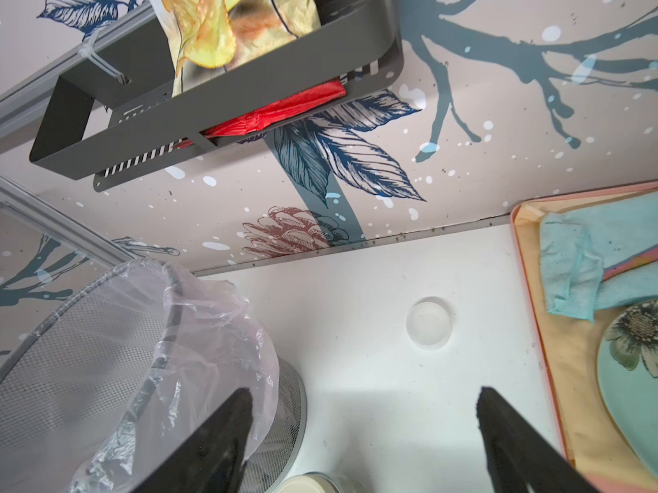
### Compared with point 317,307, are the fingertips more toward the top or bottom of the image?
bottom

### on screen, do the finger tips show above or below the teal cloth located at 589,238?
below

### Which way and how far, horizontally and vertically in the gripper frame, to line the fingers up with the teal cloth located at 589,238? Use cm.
32 cm to the right; 8 cm down

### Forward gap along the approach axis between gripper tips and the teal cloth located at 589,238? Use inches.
12 in

